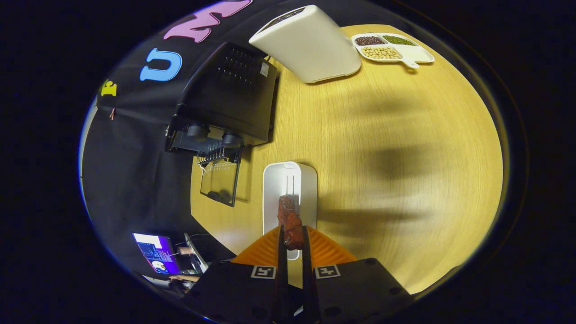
Find the real distance, not the image one, between the spot at <217, 68> and the spot at <362, 196>. [centimeters] Number only.
34
camera distance: the spot at <284, 61> less than the spot at <288, 155>?
yes
How far off is the spot at <302, 139> from whoever took this picture? [centimeters] Number only.
26
In this image, which is closer: the spot at <362, 196> or the spot at <325, 95>?
spot at <362, 196>
The spot at <189, 82> is how far from the camera? [centimeters] Number only.
15
please estimate depth for the spot at <217, 68>
[centimeters] Number only.
17
Between the spot at <325, 95> and the spot at <288, 155>, how far is it? [centimeters] Number only.
15
